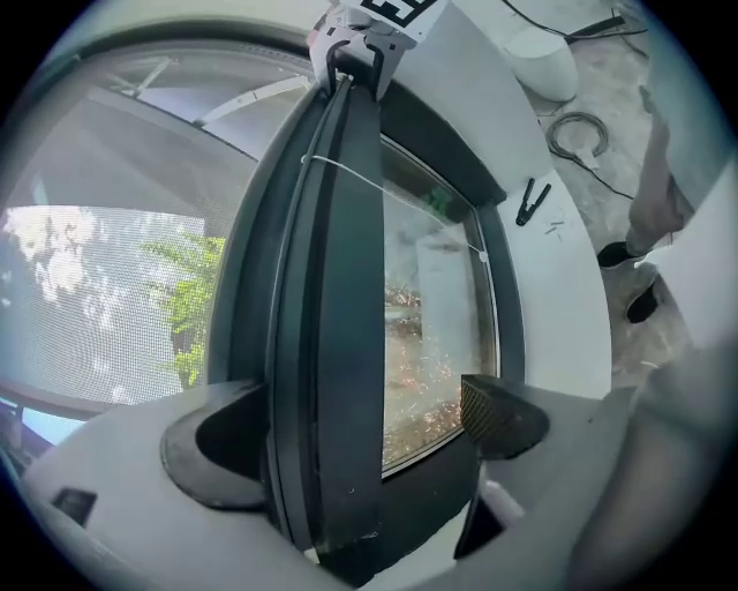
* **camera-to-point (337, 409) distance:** 0.11 m
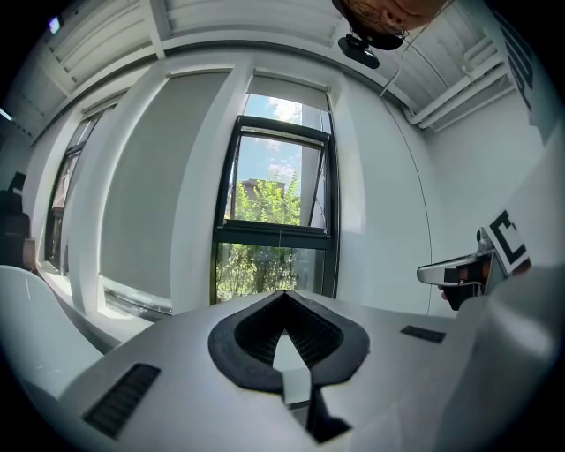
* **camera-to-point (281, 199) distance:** 0.94 m
